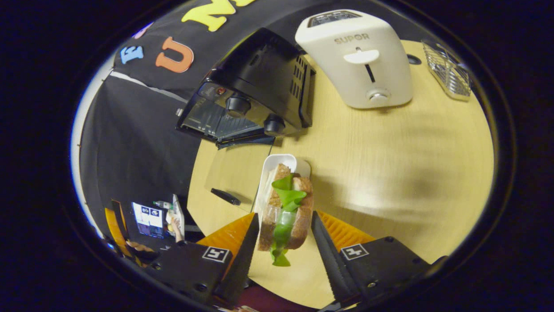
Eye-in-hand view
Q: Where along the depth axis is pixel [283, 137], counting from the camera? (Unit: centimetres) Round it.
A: The camera is 30 cm from pixel [283, 137].
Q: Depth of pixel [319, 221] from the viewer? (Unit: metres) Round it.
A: Around 0.11 m.
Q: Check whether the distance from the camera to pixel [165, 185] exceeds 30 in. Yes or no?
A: yes
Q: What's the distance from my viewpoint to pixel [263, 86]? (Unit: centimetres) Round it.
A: Estimated at 18 cm.
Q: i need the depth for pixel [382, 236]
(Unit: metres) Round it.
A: It's about 0.12 m away.
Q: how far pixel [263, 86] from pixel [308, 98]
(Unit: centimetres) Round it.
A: Somewhere around 15 cm.
